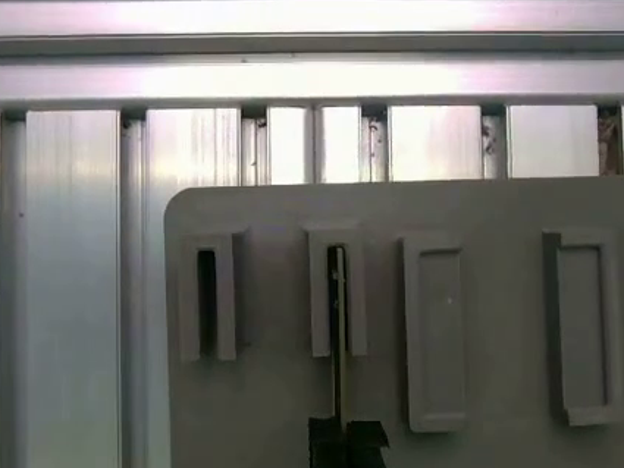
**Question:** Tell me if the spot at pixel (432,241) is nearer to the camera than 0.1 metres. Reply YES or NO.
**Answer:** NO

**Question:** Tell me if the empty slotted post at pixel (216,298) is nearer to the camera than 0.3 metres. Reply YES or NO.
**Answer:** YES

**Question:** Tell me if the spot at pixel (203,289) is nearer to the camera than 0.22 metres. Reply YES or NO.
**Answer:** YES

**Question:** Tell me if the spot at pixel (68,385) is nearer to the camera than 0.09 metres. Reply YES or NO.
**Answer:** NO

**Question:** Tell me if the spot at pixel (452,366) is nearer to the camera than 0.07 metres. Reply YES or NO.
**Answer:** NO

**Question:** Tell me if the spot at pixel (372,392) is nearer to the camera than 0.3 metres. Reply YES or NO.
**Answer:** YES

